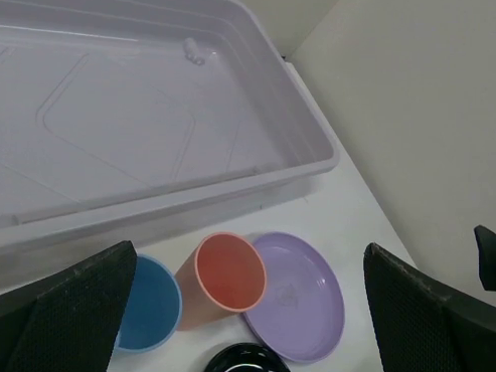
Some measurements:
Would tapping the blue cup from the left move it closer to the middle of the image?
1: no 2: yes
2
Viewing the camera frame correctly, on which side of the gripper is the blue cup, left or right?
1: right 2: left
2
